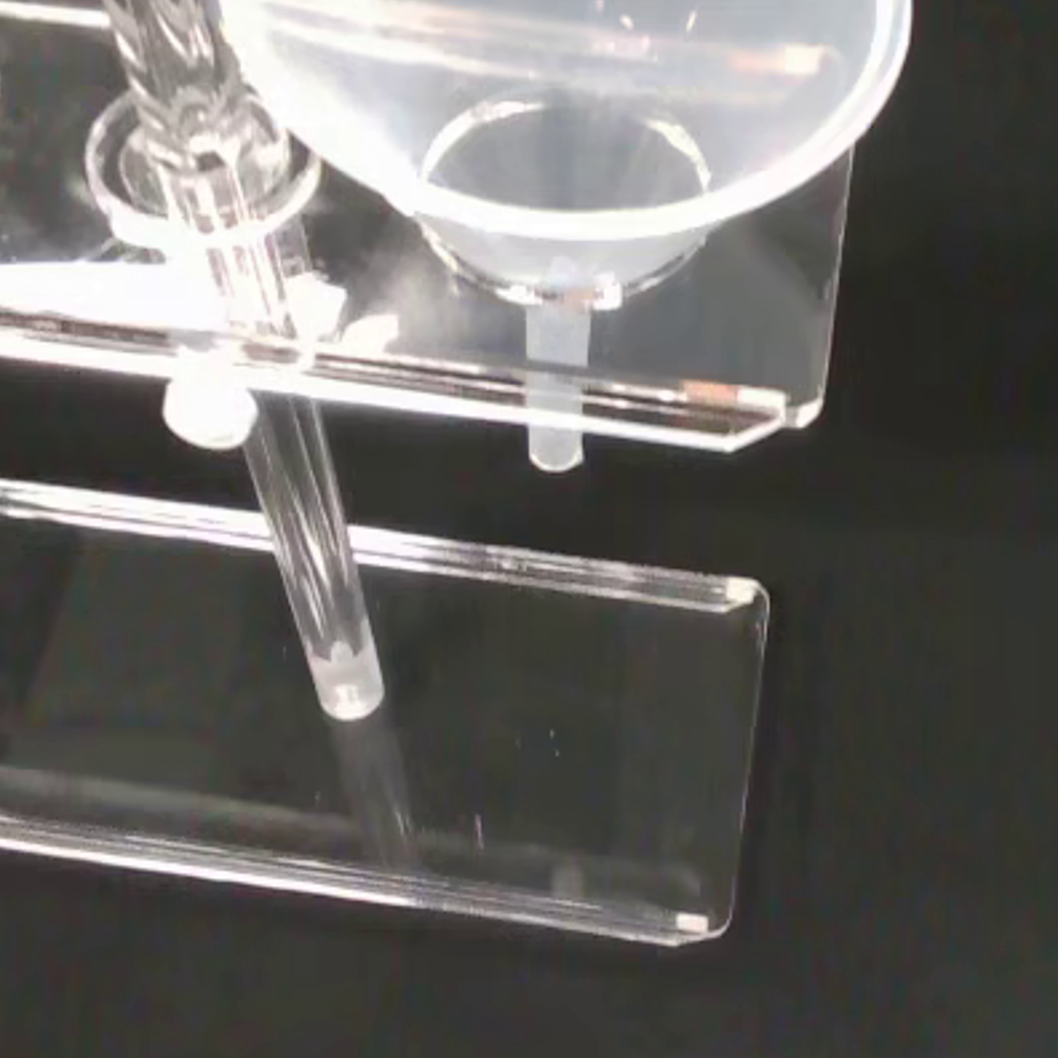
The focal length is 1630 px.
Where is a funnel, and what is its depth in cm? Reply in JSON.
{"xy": [575, 70], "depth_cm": 25.4}
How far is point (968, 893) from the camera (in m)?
0.38
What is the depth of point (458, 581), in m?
0.43
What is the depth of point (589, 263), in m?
0.22
